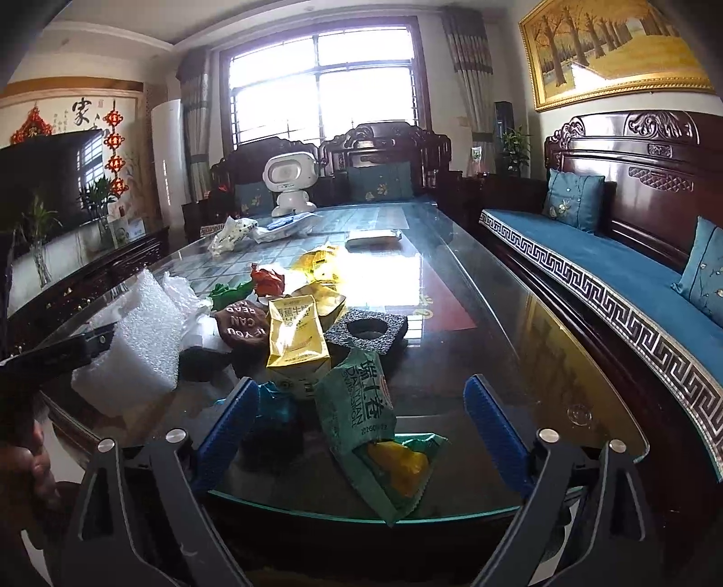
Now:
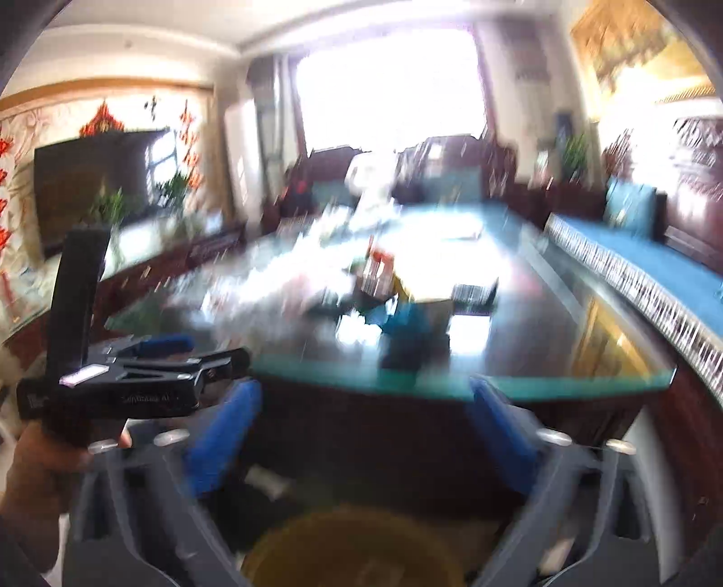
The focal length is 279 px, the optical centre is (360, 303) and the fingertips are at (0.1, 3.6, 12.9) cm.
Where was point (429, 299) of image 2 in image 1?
[297, 359]
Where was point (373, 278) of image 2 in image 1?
[245, 314]
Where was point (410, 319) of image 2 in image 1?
[262, 404]
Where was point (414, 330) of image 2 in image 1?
[269, 419]
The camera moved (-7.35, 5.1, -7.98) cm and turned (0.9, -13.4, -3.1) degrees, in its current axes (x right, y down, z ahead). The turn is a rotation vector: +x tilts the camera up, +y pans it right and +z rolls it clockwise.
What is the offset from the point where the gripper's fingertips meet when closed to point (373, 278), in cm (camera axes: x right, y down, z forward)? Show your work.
In image 1: (245, 314)
Lens distortion: too large to triangulate
Depth by eye: about 38.3 cm
Right of the camera = (x - centre x) * depth / focal length = (373 - 360) * 38.3 / 279 = 1.8 cm
Down from the camera = (y - centre y) * depth / focal length = (278 - 303) * 38.3 / 279 = -3.4 cm
From the fingertips = (right, down, depth) - fingertips = (1.8, -3.4, 38.3) - (0.1, 3.6, 12.9) = (1.7, -7.0, 25.4) cm
Is that point where the fingertips would close? no
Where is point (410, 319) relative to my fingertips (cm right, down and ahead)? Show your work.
In image 1: (262, 404)
Lens distortion: too large to triangulate
Depth by eye: about 24.7 cm
Right of the camera = (x - centre x) * depth / focal length = (410 - 360) * 24.7 / 279 = 4.4 cm
Down from the camera = (y - centre y) * depth / focal length = (319 - 303) * 24.7 / 279 = 1.4 cm
From the fingertips = (right, down, depth) - fingertips = (4.4, 1.4, 24.7) - (0.1, 3.6, 12.9) = (4.3, -2.2, 11.8) cm
Is that point where the fingertips would close? no
